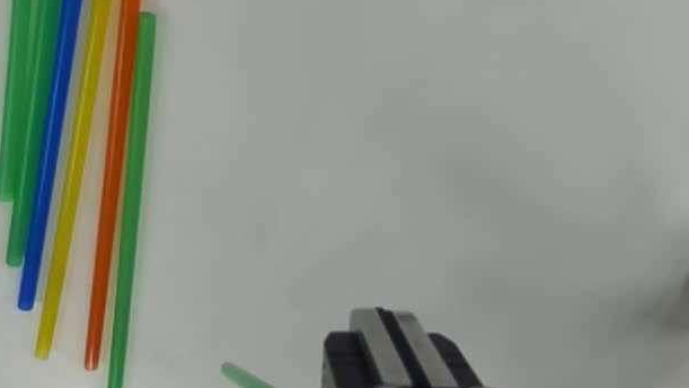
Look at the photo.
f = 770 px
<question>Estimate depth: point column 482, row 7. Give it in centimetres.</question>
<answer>Point column 482, row 7 sits about 34.4 cm away.</answer>
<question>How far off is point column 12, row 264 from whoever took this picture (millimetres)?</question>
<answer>Estimated at 354 mm.</answer>
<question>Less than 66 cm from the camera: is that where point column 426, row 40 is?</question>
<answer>Yes.</answer>
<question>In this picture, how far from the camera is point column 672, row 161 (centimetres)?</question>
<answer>Around 39.8 cm.</answer>
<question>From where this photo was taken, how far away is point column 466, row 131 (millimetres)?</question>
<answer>It's about 370 mm away.</answer>
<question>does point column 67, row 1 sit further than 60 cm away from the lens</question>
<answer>No.</answer>
